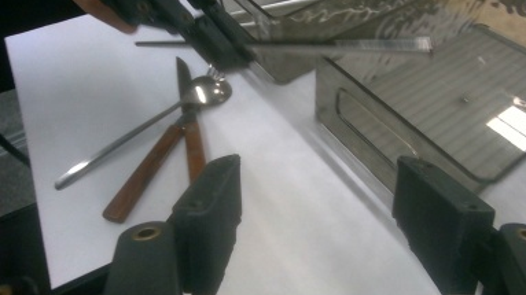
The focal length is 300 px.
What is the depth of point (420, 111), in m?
0.283
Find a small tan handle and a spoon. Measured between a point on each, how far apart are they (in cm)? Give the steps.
Small tan handle: pixel (120, 207), depth ~ 22.8 cm
Spoon: pixel (210, 91), depth ~ 30.1 cm
Difference in the image plane ~ 11.7 cm
Depth difference = 30.1 - 22.8 = 7.3 cm
Total distance = sqrt(difference in the image plane**2 + depth difference**2) = sqrt(11.7**2 + 7.3**2) = 13.8 cm
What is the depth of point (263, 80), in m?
0.320
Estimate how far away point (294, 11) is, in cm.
25.7
